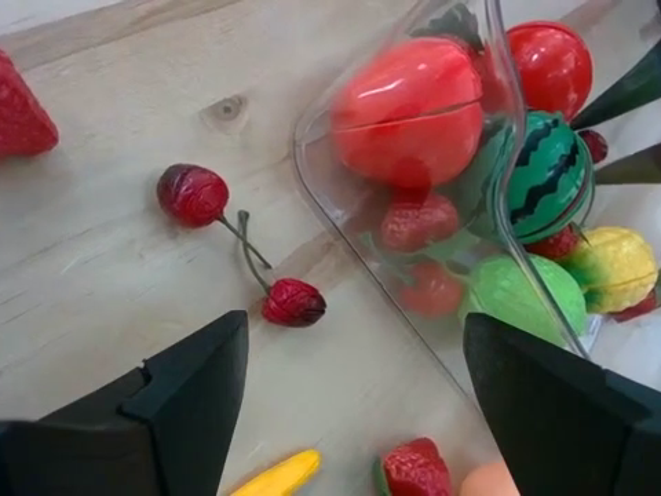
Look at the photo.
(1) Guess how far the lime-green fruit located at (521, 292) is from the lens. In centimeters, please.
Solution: About 19.1 centimeters
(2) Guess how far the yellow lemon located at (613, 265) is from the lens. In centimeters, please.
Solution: About 24.1 centimeters
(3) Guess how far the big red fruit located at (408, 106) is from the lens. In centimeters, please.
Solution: About 15.8 centimeters
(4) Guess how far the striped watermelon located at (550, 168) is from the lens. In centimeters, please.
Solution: About 18.0 centimeters
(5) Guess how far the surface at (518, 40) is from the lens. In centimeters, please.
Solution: About 21.1 centimeters
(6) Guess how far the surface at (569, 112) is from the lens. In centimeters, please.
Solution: About 21.8 centimeters
